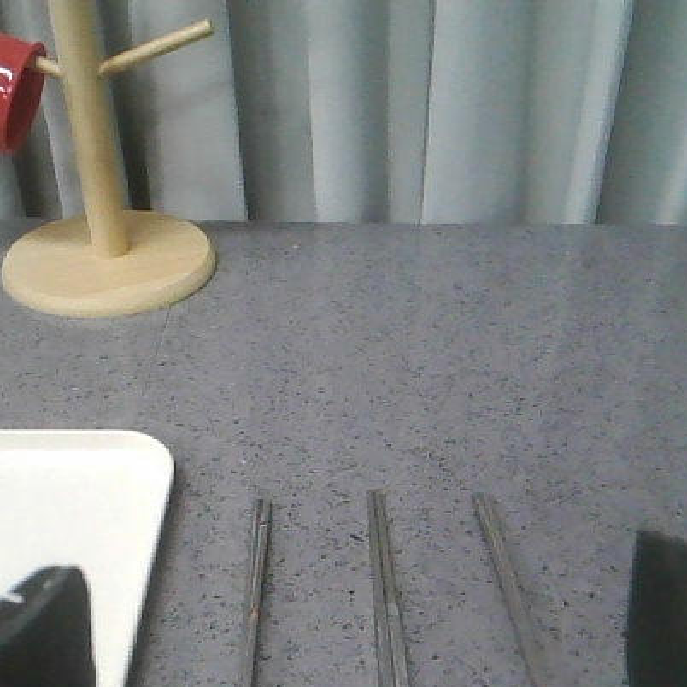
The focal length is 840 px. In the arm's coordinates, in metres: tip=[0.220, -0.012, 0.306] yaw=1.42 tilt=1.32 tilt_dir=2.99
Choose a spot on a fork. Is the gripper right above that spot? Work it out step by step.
Fork: at (253, 598)
Where the gripper would land: below the picture
Error right in the picture ≈ -0.052 m
Error up in the picture ≈ 0.173 m
Picture right, in the arm's axes = (cos(yaw), sin(yaw)) = (cos(1.42), sin(1.42)) = (0.150, 0.989)
Picture up, in the arm's axes = (-sin(yaw), cos(yaw)) = (-0.989, 0.150)
Move = error right × picture right + error up × picture up = -0.052 × (0.150, 0.989) + 0.173 × (-0.989, 0.150) = (-0.179, -0.025) m
New position = tip + move = (0.220, -0.012) + (-0.179, -0.025) = (0.041, -0.037) m
Length of the move = √((-0.179)² + (-0.025)²) = 0.181 m
Lined up (within 0.02 m)? 0.181 ≥ 0.02, so no
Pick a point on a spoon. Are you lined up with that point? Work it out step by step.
Spoon: at (523, 631)
Where the gripper would land: below the picture
Error right in the picture ≈ 0.065 m
Error up in the picture ≈ 0.159 m
Picture right, in the arm's axes = (cos(yaw), sin(yaw)) = (cos(1.42), sin(1.42)) = (0.150, 0.989)
Picture up, in the arm's axes = (-sin(yaw), cos(yaw)) = (-0.989, 0.150)
Move = error right × picture right + error up × picture up = 0.065 × (0.150, 0.989) + 0.159 × (-0.989, 0.150) = (-0.148, 0.088) m
New position = tip + move = (0.220, -0.012) + (-0.148, 0.088) = (0.072, 0.076) m
Length of the move = √((-0.148)² + 0.088²) = 0.172 m
Lined up (within 0.02 m)? 0.172 ≥ 0.02, so no
